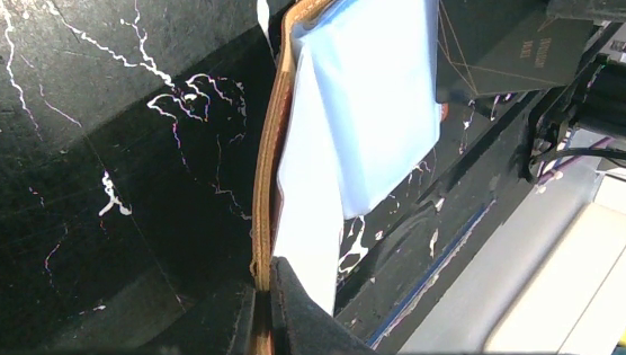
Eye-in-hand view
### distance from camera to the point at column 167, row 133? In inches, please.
~5.3 inches

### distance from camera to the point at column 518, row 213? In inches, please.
~19.6 inches

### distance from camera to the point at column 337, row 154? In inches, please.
~7.3 inches

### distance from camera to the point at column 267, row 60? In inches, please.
~6.1 inches

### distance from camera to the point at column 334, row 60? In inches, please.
~6.3 inches

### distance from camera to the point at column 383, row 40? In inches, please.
~6.9 inches

